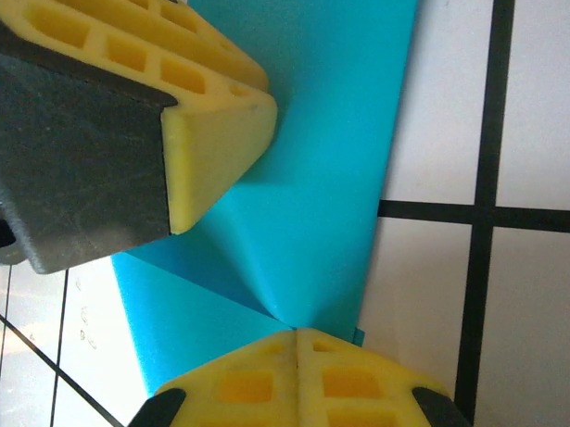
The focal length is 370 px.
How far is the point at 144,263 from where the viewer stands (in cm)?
14.6

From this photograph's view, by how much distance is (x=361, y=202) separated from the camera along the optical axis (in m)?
0.089

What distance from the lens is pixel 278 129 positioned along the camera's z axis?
10.7 centimetres

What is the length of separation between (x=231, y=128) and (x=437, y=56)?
48mm

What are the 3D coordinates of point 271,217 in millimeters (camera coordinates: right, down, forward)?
(-4, 1, 107)

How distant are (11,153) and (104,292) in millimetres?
124

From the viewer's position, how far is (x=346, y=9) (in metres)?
0.094

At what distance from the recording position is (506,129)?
0.070 metres

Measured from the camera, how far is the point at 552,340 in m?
0.064

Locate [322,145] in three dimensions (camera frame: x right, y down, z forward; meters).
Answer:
(0.010, -0.018, 0.097)

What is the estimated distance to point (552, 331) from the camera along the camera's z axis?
0.209 ft

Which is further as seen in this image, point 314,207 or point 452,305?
point 314,207

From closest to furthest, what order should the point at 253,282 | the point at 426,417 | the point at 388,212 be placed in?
the point at 426,417, the point at 388,212, the point at 253,282

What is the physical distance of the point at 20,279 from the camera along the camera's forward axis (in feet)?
0.812

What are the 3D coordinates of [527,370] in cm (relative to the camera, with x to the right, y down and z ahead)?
(4.4, 2.9, 6.6)

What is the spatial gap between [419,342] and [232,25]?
110 millimetres

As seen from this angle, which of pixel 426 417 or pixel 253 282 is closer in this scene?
pixel 426 417

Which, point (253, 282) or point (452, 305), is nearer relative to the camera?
point (452, 305)

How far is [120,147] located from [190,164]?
0.54 inches

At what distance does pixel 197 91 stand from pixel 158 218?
0.030 metres

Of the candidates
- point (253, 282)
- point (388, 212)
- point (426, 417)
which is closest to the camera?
point (426, 417)

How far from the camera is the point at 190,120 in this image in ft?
0.225

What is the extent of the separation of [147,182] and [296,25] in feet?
0.208
